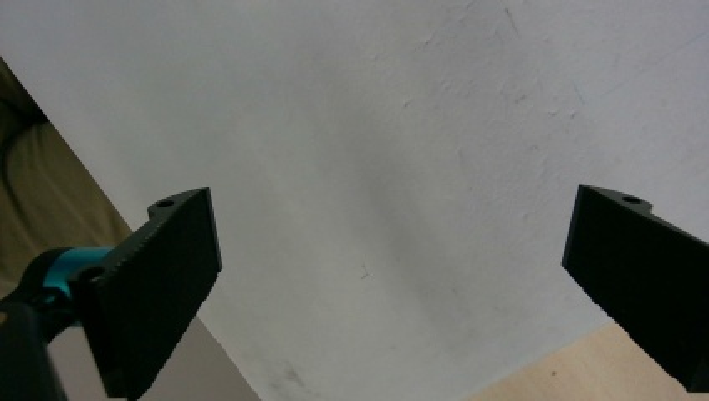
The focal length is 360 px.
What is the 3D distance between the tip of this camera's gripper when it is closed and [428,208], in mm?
95

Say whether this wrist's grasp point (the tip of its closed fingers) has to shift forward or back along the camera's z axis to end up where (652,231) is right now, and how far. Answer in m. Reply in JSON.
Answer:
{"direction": "back", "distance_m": 0.040}

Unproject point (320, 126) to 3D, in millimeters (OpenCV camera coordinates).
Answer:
(-18, -40, 195)

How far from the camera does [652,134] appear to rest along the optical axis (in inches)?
7.64

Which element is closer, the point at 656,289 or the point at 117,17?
the point at 656,289

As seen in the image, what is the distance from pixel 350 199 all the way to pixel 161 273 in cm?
13.3

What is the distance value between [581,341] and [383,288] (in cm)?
12.8

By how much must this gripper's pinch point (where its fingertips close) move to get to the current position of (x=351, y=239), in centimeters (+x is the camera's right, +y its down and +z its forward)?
(-1.0, 1.6, 9.3)

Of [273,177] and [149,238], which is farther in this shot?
[273,177]

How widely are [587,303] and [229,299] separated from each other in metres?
0.208

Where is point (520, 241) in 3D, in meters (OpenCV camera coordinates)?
(0.094, 0.023, 0.204)

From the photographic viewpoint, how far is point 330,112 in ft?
0.636

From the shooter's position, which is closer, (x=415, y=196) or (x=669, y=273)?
(x=669, y=273)

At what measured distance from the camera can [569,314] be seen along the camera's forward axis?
8.32 inches

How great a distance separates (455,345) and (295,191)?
0.131 m

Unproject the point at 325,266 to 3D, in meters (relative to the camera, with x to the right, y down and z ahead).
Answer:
(-0.016, 0.038, 0.208)

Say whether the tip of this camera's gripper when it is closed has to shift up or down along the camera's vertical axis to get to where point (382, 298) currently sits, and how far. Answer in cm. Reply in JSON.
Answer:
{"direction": "down", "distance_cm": 5.0}

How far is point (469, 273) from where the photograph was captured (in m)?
0.208

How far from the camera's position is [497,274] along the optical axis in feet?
0.682

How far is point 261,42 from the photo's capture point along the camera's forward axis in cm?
18.8

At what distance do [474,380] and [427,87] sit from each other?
174 mm

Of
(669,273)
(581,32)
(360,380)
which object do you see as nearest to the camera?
(669,273)

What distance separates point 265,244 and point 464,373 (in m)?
0.142

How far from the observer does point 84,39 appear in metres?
0.188

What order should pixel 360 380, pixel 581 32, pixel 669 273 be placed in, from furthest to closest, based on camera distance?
pixel 360 380 > pixel 581 32 > pixel 669 273

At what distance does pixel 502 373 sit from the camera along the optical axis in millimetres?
218

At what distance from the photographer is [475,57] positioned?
0.188 meters
